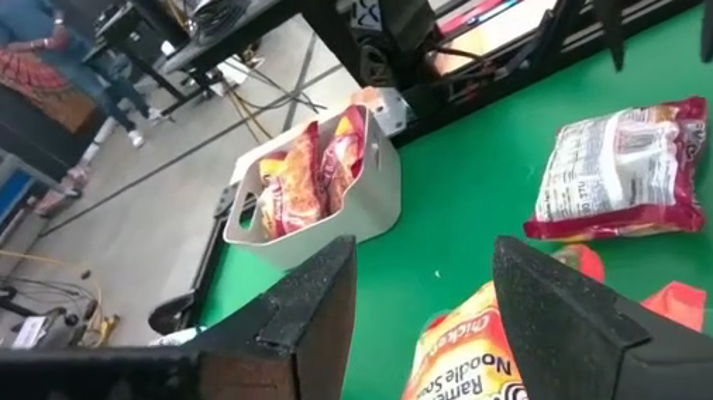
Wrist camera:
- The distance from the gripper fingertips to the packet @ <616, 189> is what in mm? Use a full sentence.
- The separation between the fingertips and the packet @ <616, 189> measures 258 millimeters.
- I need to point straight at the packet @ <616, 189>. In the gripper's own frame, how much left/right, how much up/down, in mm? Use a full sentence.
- The alignment correction needed for the packet @ <616, 189> in the end effector's frame is 152 millimeters to the right and 63 millimeters down.
